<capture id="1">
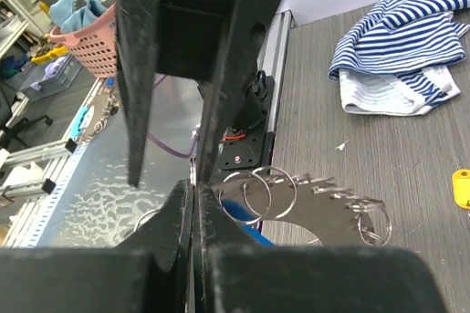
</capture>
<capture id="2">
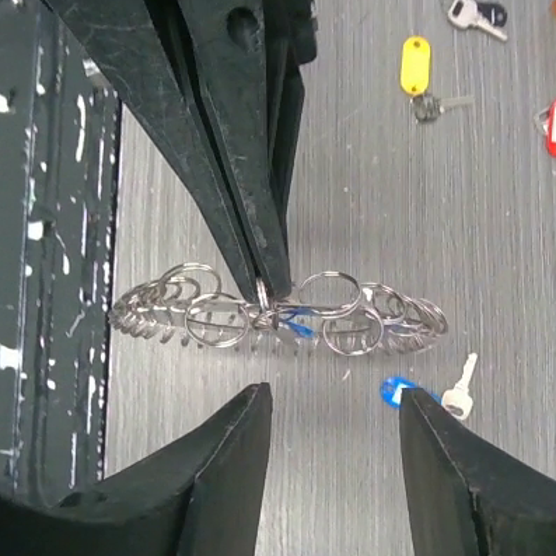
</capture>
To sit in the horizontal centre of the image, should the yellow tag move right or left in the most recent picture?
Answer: left
